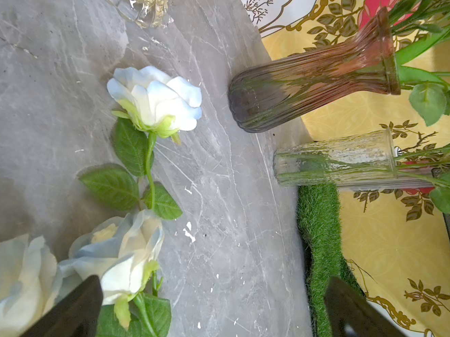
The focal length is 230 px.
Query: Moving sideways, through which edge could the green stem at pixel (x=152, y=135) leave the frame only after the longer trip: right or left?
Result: right
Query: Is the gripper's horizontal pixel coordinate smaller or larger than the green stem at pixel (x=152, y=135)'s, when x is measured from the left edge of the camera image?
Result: larger
